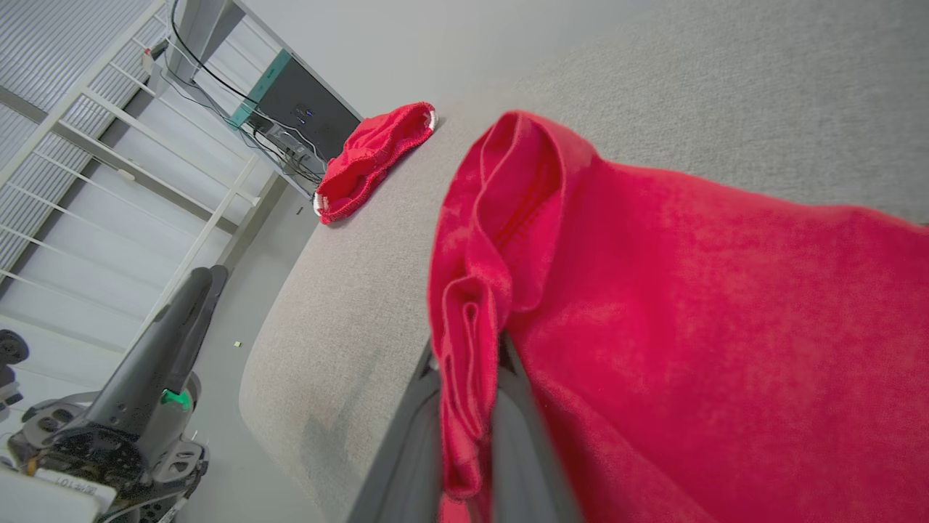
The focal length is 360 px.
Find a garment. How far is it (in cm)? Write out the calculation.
Pixel: (392, 133)
Edge pixels: (315, 210), (422, 101)
Apparent size = √((422 - 315)² + (210 - 101)²) = 153 px
True size ≈ 18.8 cm
Depth = focal length · true size / apparent size = 360 · 18.8 / 153 = 44.2 cm
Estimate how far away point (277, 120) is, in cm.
147.1
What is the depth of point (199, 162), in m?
2.095
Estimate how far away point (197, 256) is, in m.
2.161
